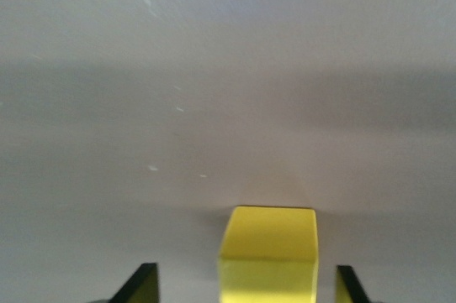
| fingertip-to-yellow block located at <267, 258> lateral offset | 0.9 centimetres to the right |
